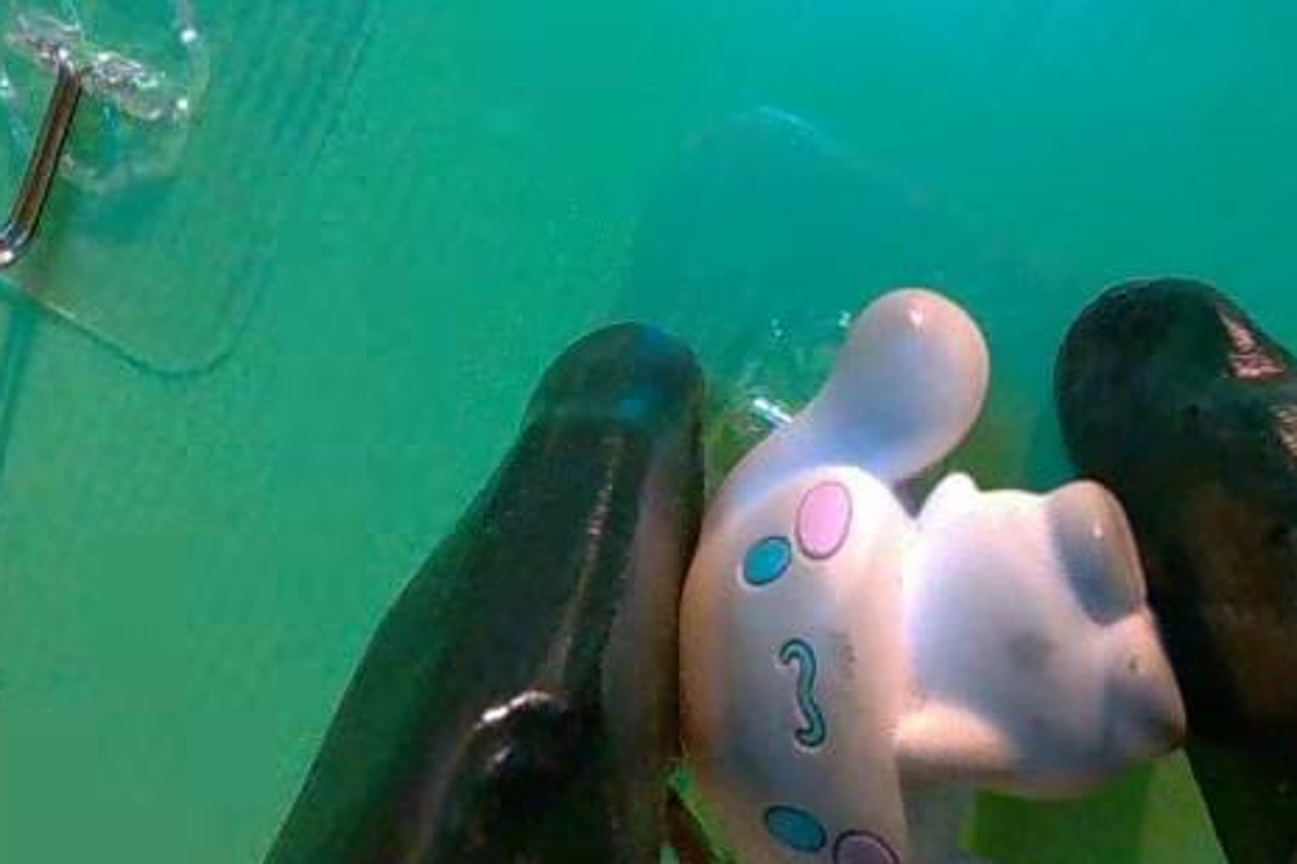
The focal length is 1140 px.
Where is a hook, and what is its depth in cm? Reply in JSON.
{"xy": [9, 241], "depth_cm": 12.6}
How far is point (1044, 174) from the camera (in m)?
0.11
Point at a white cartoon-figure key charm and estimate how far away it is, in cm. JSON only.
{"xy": [890, 661], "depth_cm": 7.8}
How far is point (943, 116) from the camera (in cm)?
11.0
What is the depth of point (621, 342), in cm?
10.0
